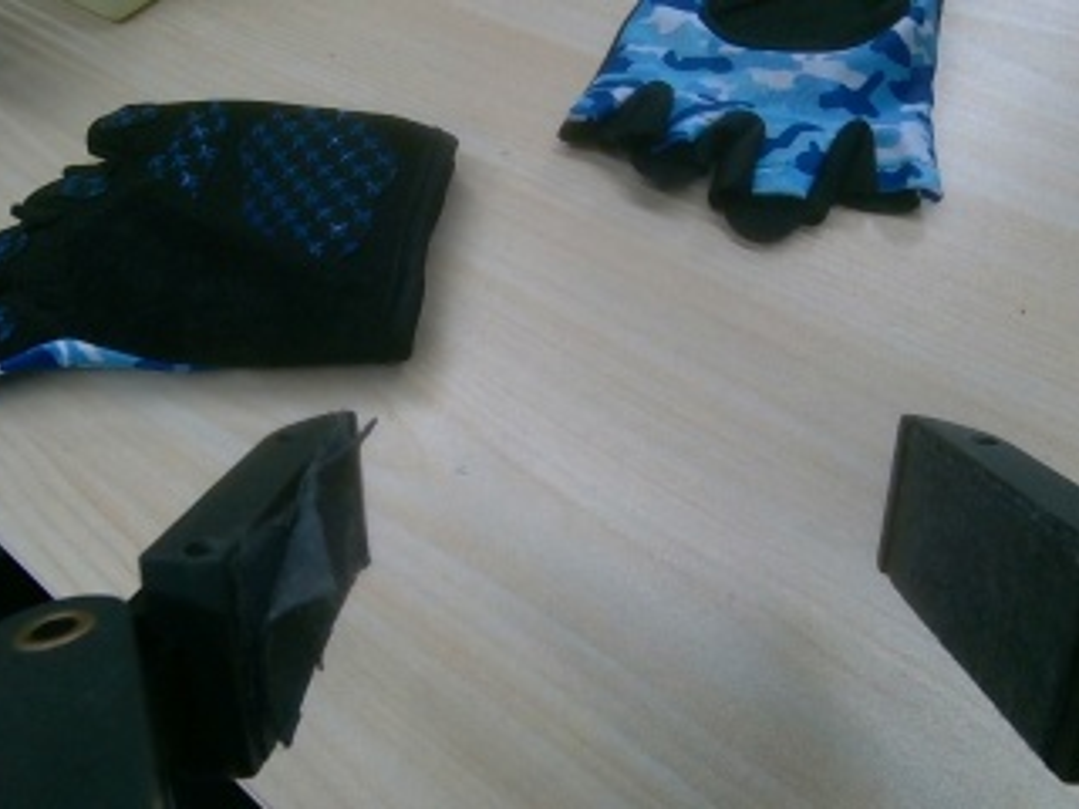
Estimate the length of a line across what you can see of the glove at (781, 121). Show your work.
Actual span ≈ 8.8 cm
Edges: (564, 121), (928, 121)
Span in the image = 928 − 564 = 364 px
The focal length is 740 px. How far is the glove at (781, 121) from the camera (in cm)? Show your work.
Distance from the camera = focal length × actual span / span in the image = 740 × 8.8 / 364 = 17.9 cm
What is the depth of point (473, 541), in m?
0.140
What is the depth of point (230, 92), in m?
0.218
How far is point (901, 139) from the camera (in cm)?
17.0
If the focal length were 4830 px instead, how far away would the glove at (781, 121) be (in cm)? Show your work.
Distance from the camera = focal length × actual span / span in the image = 4830 × 8.8 / 364 = 116.8 cm
